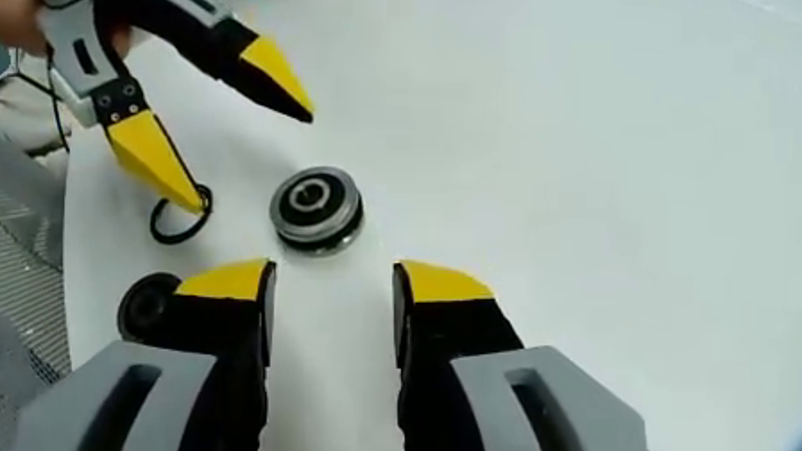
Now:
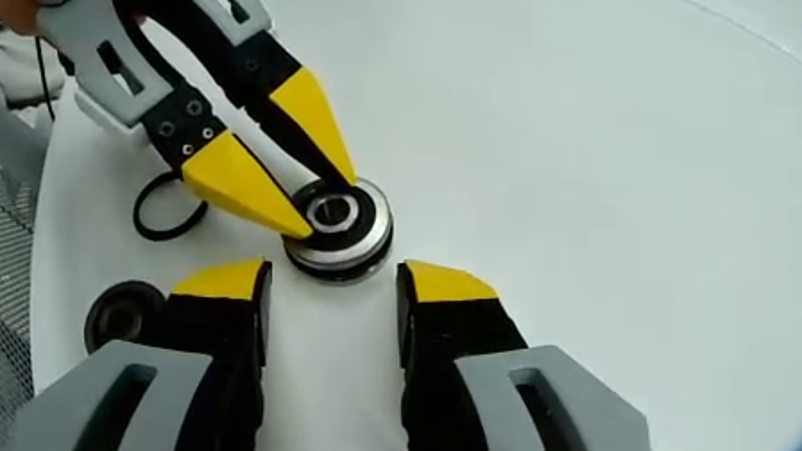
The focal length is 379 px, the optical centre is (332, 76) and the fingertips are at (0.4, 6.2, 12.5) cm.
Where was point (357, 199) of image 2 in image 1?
[328, 183]
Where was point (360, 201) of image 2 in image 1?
[331, 184]
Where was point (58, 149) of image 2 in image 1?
[76, 172]
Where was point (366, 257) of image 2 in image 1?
[339, 228]
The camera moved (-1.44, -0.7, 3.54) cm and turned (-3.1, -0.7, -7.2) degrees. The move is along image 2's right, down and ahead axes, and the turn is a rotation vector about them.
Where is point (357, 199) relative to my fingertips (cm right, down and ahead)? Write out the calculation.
In image 1: (328, 183)
Lens distortion: small
Without the rotation = (328, 183) rotated by (3.1, 0.7, 7.2) degrees = (321, 160)
Shift in y = 160 − 199 = -39 px
Pixels from centre = 160 − 76 = 84 px
Depth = (focal length × move down − pixels from centre × move ahead) / shift = (379 × (-0.7) − 84 × 3.54) / (-39) = (-265.3 − 297.36) / (-39) = -562.66 / (-39) = 14.4 cm
Right of the camera ≈ 1.0 cm
Down from the camera ≈ 4.9 cm
From the fingertips = (right, down, depth) − fingertips = (1.0, 4.9, 14.4) − (0.4, 6.2, 12.5) = (0.6, -1.3, 1.9) cm
Between the fingers? no
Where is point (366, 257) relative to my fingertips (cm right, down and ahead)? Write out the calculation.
In image 1: (339, 228)
Lens distortion: too large to triangulate
Depth ≈ 12.1 cm
Right of the camera ≈ 1.2 cm
Down from the camera ≈ 6.3 cm
From the fingertips = (right, down, depth) − fingertips = (1.2, 6.3, 12.1) − (0.4, 6.2, 12.5) = (0.8, 0.1, -0.4) cm
Between the fingers? yes
